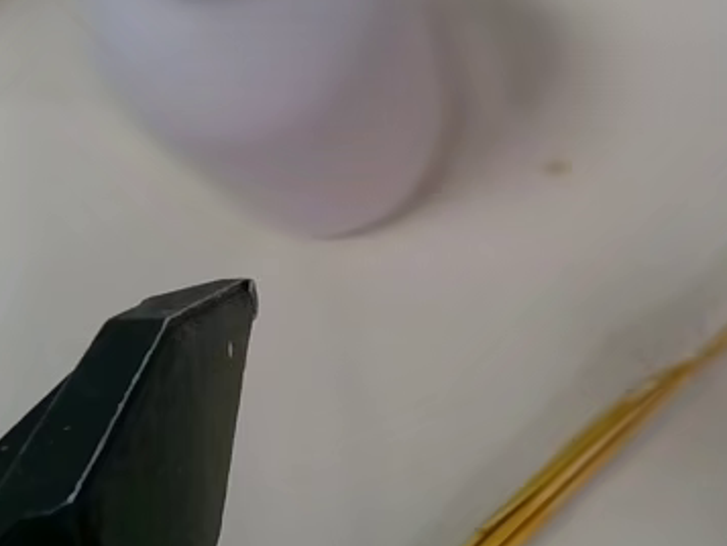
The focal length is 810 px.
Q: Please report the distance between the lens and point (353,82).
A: 166 mm from the camera.
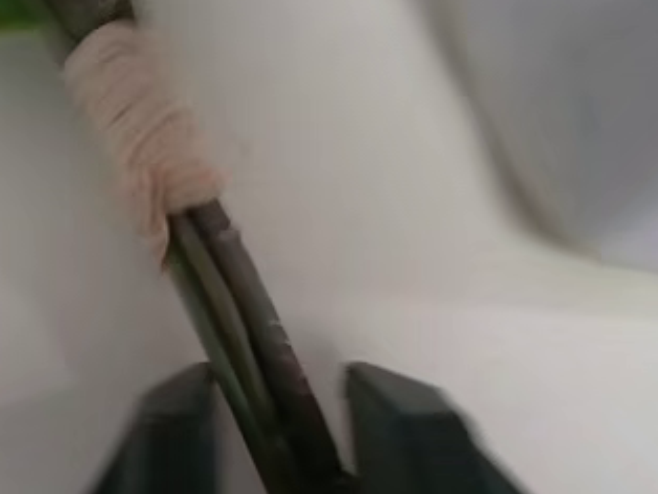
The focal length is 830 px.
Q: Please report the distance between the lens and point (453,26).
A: 130 mm from the camera.
